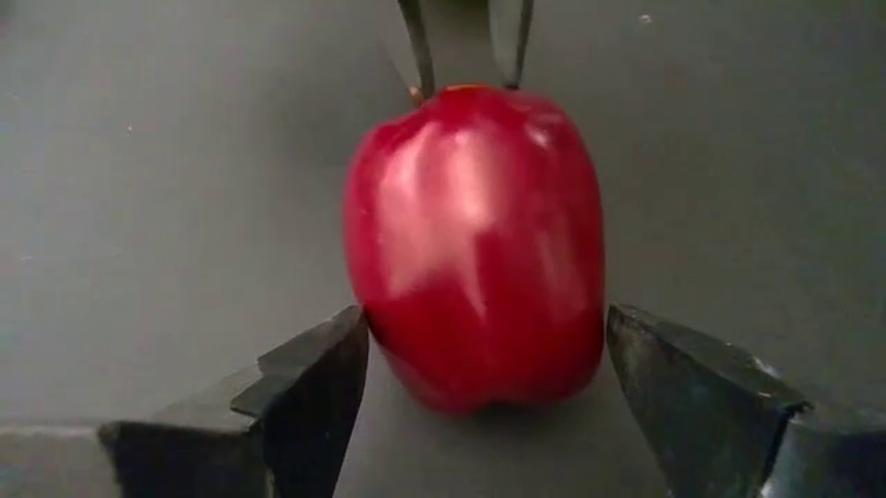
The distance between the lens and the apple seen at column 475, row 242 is 96 millimetres.
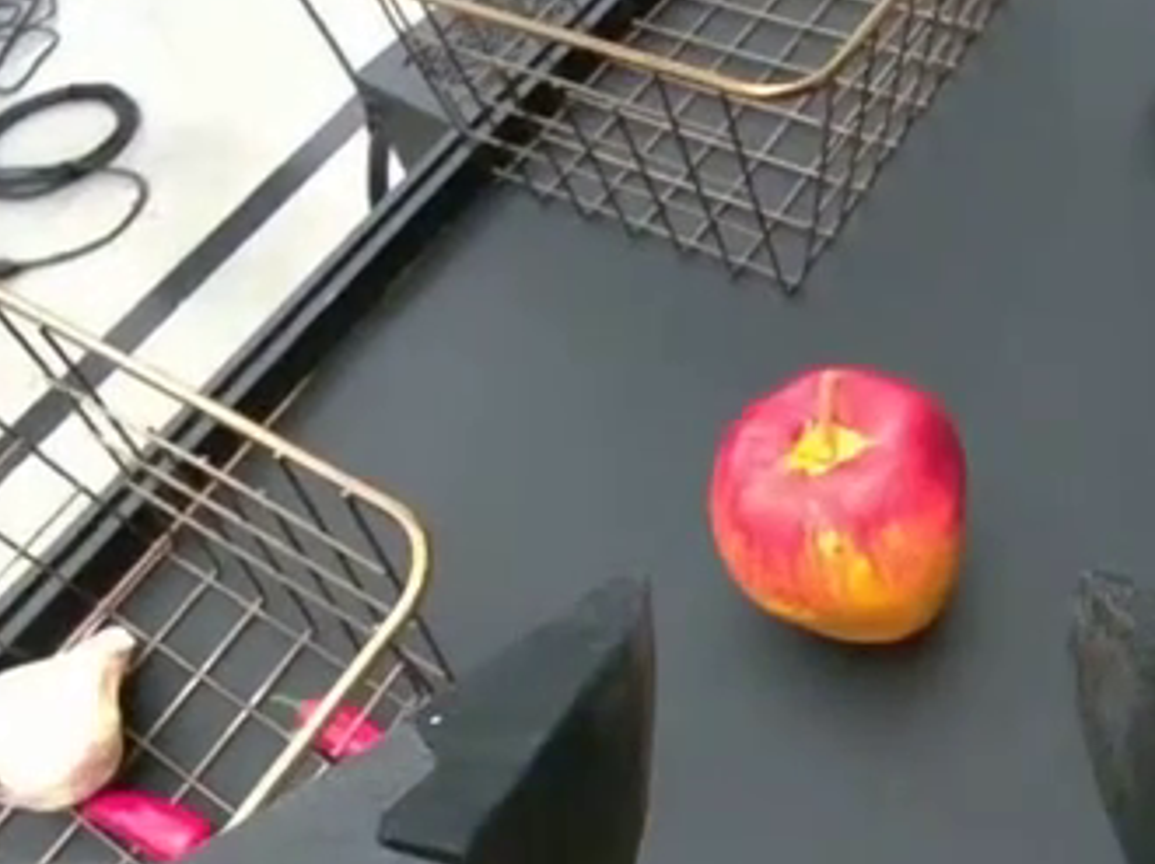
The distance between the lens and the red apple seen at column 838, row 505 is 306 millimetres.
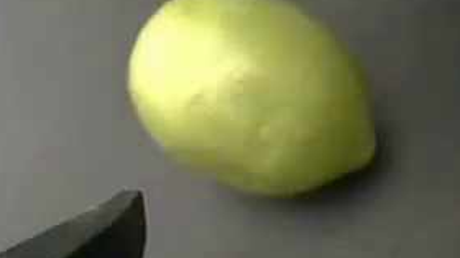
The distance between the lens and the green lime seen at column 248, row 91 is 117 millimetres.
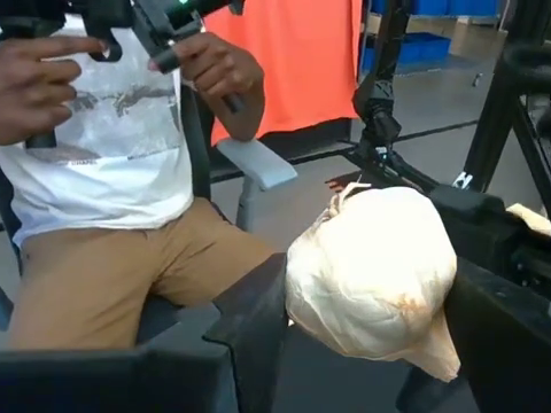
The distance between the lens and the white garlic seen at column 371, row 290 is 85 millimetres.
